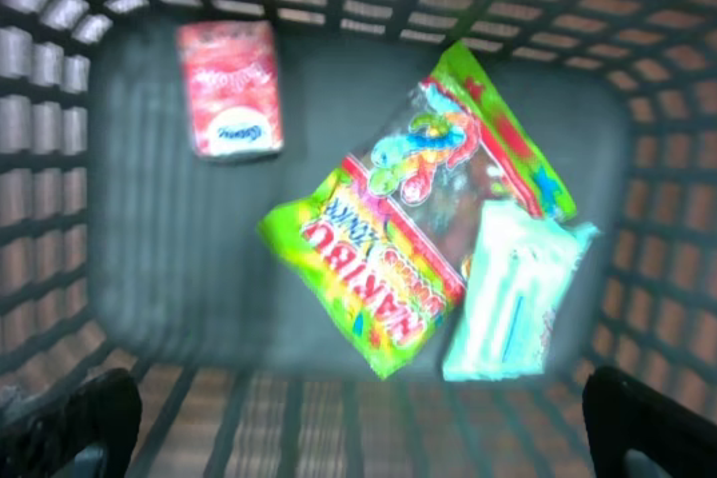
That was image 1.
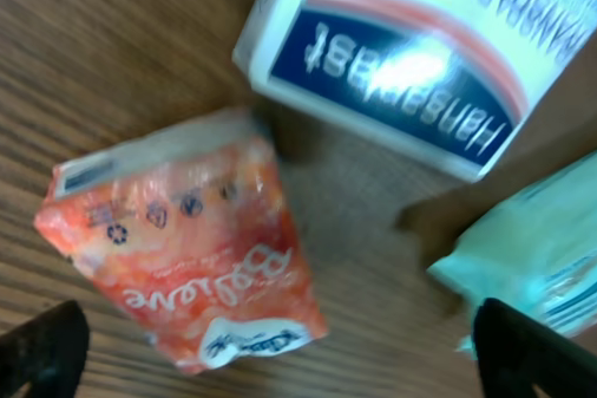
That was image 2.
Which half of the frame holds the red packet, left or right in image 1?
left
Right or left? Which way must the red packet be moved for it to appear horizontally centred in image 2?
right
